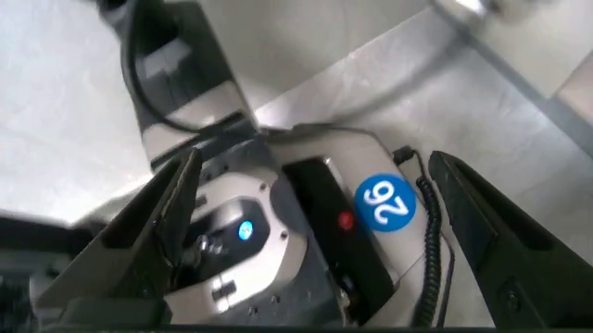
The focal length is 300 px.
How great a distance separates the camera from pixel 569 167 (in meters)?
0.62

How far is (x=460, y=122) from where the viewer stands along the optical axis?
2.388 ft

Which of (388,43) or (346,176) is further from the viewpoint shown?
(388,43)

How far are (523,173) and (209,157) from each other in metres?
0.65

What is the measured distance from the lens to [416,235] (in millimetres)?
492

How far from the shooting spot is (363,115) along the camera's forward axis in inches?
32.48

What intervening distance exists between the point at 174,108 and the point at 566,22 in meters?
0.57

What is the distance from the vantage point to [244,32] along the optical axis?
2.247 feet

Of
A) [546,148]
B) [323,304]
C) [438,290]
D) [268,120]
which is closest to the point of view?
[323,304]

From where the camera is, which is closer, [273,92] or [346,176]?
[346,176]

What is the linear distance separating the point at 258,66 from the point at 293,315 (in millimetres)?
629

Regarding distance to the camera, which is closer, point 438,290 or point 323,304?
point 323,304

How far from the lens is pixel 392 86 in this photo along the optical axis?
819 millimetres

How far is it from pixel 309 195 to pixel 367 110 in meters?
0.38

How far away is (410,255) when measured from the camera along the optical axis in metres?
0.49

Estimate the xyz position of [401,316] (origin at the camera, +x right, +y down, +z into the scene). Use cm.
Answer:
(16.3, 23.4, 46.8)

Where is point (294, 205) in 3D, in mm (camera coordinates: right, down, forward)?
(-3, 45, 345)

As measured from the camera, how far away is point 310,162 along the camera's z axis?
1.919ft

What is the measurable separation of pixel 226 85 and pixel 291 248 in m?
0.22

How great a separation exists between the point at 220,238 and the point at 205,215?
0.03 m

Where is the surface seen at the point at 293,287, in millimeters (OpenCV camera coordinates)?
(-3, 127, 318)

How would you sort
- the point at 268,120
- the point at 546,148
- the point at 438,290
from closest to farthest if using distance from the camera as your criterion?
the point at 438,290, the point at 546,148, the point at 268,120

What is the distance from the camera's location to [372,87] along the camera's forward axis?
0.84 m
